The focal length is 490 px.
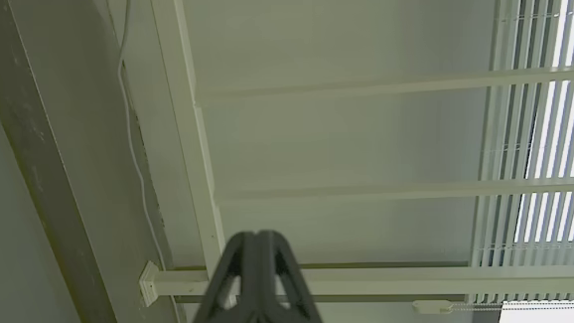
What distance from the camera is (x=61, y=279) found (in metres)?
0.792

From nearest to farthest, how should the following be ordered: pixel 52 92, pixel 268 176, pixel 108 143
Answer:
pixel 52 92 → pixel 108 143 → pixel 268 176

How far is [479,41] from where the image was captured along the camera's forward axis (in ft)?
3.147

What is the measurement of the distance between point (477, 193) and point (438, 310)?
1.170 feet

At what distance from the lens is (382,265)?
1.165 metres

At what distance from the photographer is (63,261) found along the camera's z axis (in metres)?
0.792

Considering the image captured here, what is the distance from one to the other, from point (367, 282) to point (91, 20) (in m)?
0.709

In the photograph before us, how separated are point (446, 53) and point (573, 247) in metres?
0.473

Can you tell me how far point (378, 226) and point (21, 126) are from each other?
77.1 cm

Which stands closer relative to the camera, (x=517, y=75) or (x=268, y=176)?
(x=517, y=75)

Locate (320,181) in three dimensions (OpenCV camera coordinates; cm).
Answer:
(7.1, 4.6, 109.6)

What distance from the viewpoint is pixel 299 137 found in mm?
1056

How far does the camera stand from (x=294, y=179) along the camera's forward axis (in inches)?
43.20

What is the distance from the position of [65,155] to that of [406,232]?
758 millimetres

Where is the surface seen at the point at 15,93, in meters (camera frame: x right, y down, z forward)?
(-0.389, -0.098, 0.670)

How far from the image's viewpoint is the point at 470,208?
1.089 metres

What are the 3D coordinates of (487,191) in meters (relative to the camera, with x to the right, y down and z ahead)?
(0.347, 0.054, 0.882)

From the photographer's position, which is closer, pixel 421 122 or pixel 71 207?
pixel 71 207

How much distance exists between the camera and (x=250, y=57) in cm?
99.7

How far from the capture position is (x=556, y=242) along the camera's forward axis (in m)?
1.016

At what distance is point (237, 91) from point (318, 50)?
0.247m

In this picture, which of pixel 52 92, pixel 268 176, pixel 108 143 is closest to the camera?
pixel 52 92
